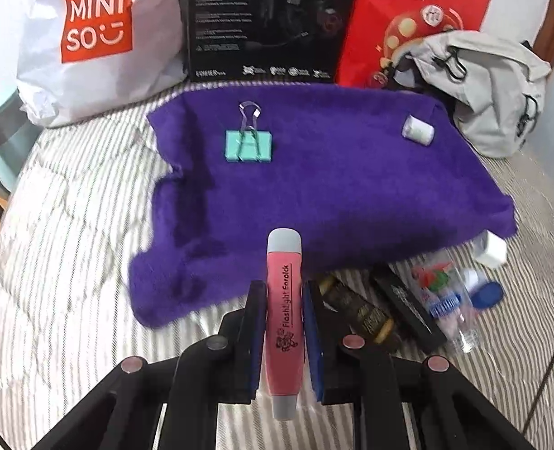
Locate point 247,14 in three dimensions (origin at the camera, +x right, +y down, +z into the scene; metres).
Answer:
(-0.038, -0.257, 0.268)

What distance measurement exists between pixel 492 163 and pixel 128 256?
19.01 inches

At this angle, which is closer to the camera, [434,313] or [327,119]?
[434,313]

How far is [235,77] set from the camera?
34.3 cm

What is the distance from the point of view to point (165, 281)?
0.498 feet

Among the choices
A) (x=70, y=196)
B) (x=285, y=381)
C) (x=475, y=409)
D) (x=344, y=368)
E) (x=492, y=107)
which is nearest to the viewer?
(x=475, y=409)

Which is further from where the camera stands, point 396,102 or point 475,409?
point 396,102

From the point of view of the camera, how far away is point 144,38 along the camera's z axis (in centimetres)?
22.7

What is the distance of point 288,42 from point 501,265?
374mm

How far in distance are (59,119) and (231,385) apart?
0.377 m

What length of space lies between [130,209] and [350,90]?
27.8 cm

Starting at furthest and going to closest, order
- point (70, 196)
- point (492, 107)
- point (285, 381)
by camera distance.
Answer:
1. point (492, 107)
2. point (70, 196)
3. point (285, 381)

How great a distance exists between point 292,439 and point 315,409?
2.6cm

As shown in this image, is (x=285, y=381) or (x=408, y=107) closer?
(x=285, y=381)

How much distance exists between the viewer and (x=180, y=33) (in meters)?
0.273

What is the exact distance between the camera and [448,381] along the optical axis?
5.4 cm

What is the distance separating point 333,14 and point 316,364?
1.237 feet

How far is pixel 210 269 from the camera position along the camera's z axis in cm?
16.2

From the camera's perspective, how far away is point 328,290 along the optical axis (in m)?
0.191

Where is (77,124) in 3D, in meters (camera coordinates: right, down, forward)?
(-0.269, -0.132, 0.283)

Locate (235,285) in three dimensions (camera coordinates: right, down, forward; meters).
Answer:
(-0.027, 0.039, 0.178)

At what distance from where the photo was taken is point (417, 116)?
0.322m

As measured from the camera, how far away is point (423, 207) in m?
0.250
